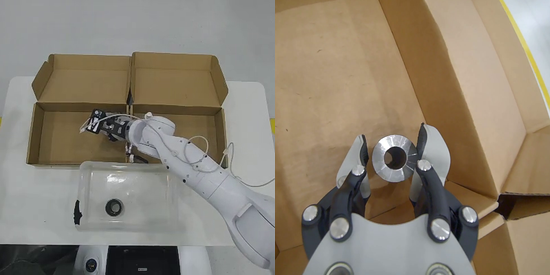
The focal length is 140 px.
- the surface at (322, 23) camera distance: 14.1 cm
- further back: the surface at (494, 196) or the surface at (445, 215): the surface at (494, 196)
- the surface at (311, 128) or the surface at (493, 44) farther away: the surface at (493, 44)
- closer to camera (the surface at (508, 41) vs the surface at (449, 22)): the surface at (449, 22)
- line length the surface at (322, 23) to the surface at (311, 128): 12.8 cm
